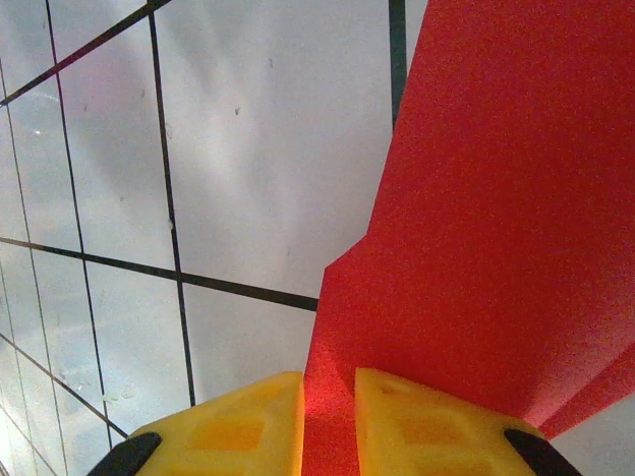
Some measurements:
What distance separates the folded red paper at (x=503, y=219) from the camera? Around 68 millimeters
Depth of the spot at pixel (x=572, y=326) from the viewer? Around 63 millimeters
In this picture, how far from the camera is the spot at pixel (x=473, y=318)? Around 72 millimeters
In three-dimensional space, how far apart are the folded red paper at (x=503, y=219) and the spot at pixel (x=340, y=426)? Around 61 millimeters
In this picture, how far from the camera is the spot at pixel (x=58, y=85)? Around 212 millimeters
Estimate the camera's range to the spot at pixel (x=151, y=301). Around 178 millimeters
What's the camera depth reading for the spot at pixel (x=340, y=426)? Around 95 millimeters
